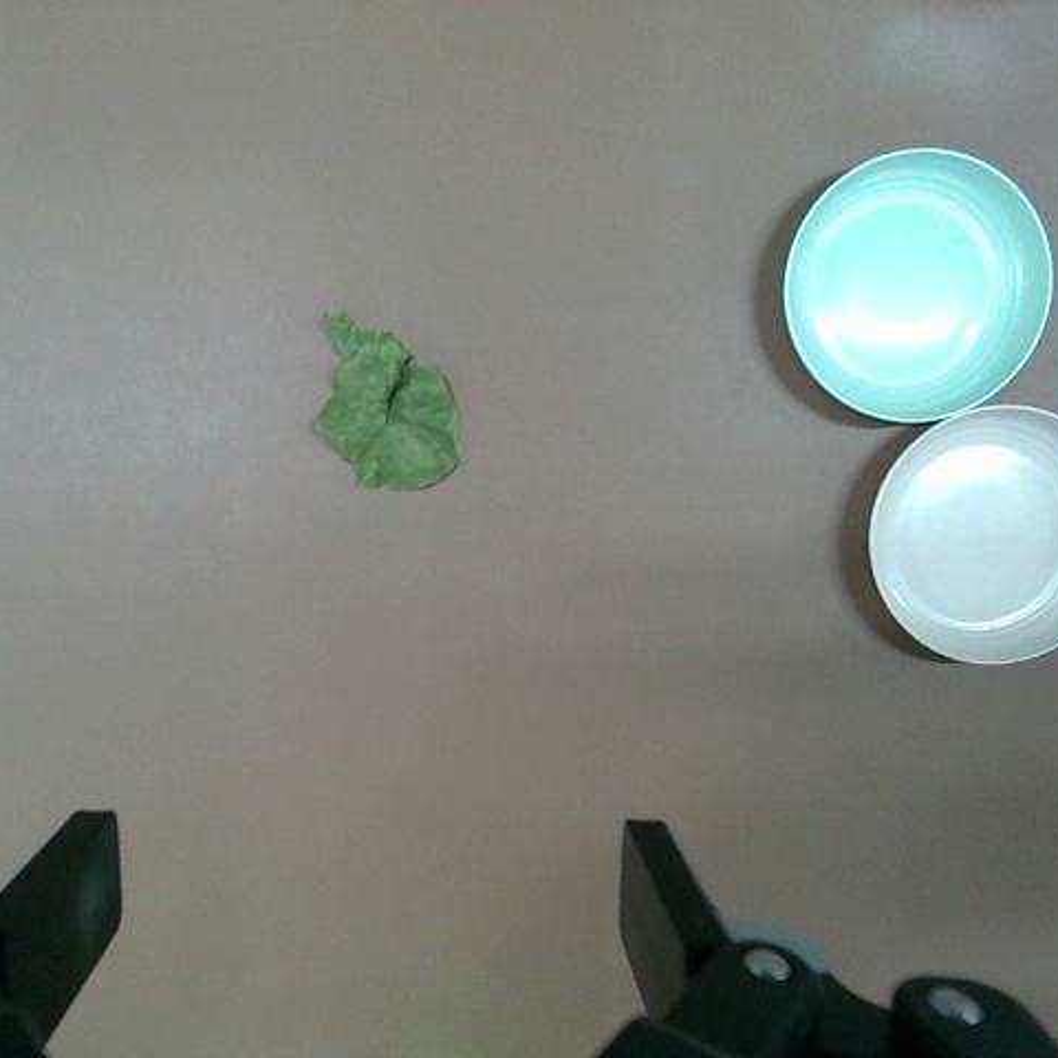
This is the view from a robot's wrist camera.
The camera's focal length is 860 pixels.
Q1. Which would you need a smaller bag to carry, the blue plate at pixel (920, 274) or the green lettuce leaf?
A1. The green lettuce leaf

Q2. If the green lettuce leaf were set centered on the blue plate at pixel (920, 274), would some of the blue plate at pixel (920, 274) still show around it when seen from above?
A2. Yes

